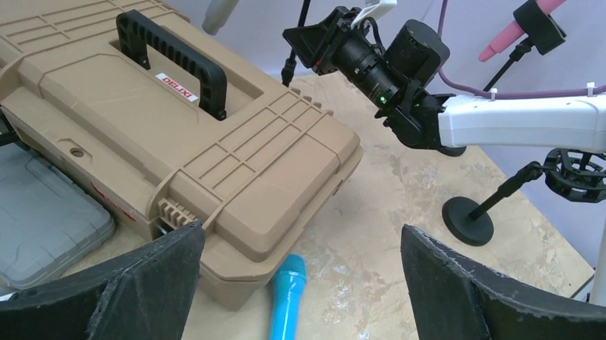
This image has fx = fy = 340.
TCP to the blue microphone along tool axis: 117 mm
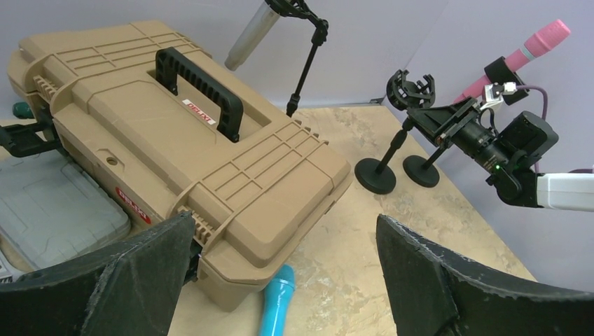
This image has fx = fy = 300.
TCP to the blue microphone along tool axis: 87 mm
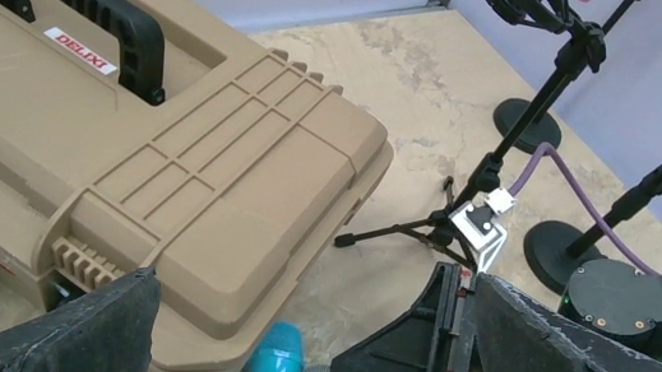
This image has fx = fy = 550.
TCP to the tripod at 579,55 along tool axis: 273 mm
